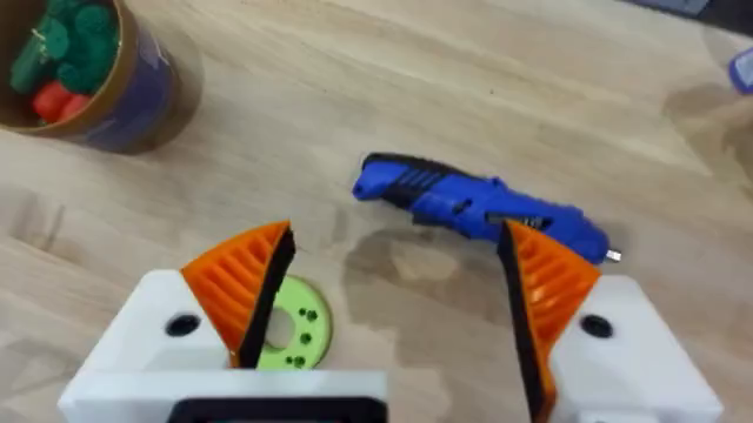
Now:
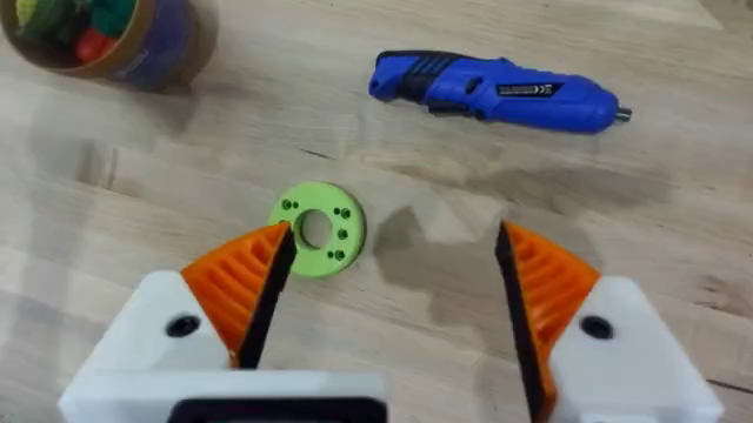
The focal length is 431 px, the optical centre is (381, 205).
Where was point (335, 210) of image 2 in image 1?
[301, 311]
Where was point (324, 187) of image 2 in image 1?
[290, 285]
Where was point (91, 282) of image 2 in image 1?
[2, 356]
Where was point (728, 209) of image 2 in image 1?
[712, 362]
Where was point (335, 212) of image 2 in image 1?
[301, 313]
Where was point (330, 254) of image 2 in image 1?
[289, 360]
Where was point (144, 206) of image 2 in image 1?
[83, 275]
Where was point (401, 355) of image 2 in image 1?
out of view
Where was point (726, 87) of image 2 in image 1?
[714, 235]
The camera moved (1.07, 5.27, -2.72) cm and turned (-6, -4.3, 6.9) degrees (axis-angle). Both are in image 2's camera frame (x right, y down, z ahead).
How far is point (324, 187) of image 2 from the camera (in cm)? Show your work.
In image 1: (290, 285)
Lens distortion: small
Corrected for the turn = (290, 285) rotated by (6, 4.3, -6.9) degrees = (332, 247)
Disparity in y = 247 − 187 = 60 px
Pixels from centre = 247 − 205 = 42 px
Depth = (focal length × move down − pixels from centre × move ahead) ÷ disparity = (431 × 5.27 − 42 × (-2.72)) ÷ 60 = (2271.37 − (-114.24)) ÷ 60 = 2385.61 ÷ 60 = 39.8 cm
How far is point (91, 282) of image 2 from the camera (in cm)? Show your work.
In image 1: (2, 356)
Lens distortion: small
Corrected for the turn = (2, 356) rotated by (6, 4.3, -6.9) degrees = (83, 338)
Disparity in y = 338 − 282 = 56 px
Pixels from centre = 338 − 205 = 133 px
Depth = (focal length × move down − pixels from centre × move ahead) ÷ disparity = (431 × 5.27 − 133 × (-2.72)) ÷ 56 = (2271.37 − (-361.76)) ÷ 56 = 2633.13 ÷ 56 = 47.0 cm
